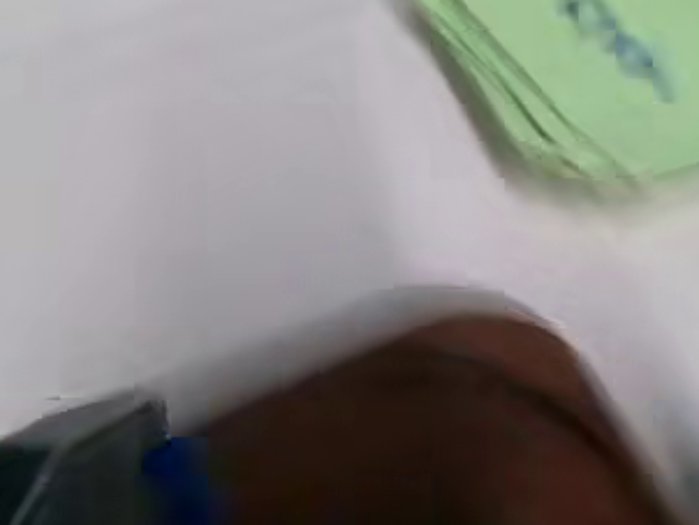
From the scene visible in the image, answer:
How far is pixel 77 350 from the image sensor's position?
179mm

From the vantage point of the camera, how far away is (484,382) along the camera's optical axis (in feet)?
0.48

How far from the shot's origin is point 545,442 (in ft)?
0.45

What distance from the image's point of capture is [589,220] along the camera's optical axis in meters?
0.18

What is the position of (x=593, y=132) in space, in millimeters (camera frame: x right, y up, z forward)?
(47, 24, 178)

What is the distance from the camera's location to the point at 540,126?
0.598 feet

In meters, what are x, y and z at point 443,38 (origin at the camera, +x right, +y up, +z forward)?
(0.021, 0.049, 0.207)

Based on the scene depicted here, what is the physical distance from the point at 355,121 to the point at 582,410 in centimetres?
9.5

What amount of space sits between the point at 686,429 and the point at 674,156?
58 millimetres

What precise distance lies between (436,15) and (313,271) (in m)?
0.07

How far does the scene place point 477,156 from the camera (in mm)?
196

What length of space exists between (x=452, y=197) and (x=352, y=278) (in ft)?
0.09

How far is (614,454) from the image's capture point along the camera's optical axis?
0.440 ft

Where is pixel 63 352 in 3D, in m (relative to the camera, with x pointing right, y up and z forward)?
(-0.057, -0.018, 0.180)

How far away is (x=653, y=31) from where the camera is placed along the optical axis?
0.20m

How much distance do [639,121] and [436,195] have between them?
4.2cm

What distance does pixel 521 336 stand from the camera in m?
0.15
